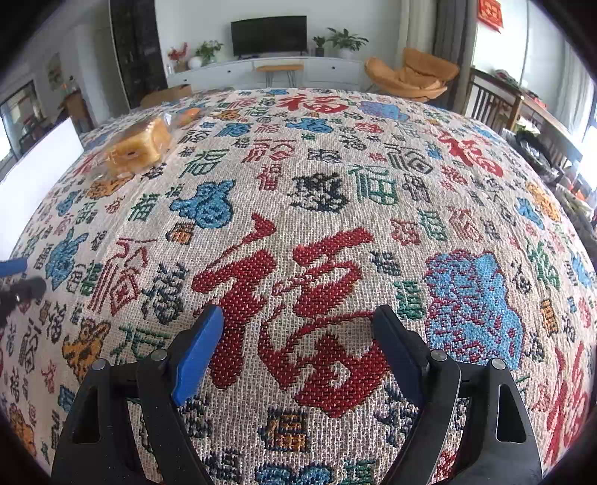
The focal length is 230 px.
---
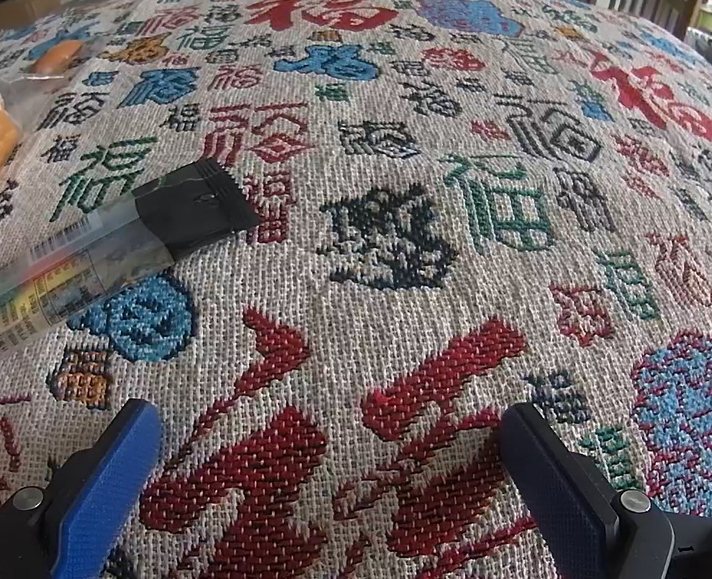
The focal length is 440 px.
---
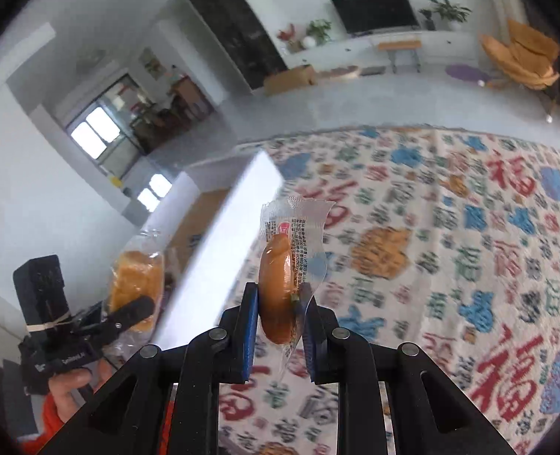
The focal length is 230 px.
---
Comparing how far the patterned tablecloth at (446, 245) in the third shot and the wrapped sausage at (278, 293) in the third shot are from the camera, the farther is the patterned tablecloth.
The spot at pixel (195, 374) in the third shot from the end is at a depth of 6.9 centimetres.
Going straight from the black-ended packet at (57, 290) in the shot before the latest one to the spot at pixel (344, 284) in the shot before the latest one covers 9.4 centimetres.
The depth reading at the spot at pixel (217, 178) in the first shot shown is 19.5 centimetres.
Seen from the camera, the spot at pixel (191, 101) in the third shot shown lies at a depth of 361.8 centimetres.
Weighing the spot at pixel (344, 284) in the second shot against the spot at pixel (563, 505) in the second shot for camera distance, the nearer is the spot at pixel (563, 505) in the second shot.
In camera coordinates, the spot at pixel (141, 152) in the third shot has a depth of 391.3 centimetres.
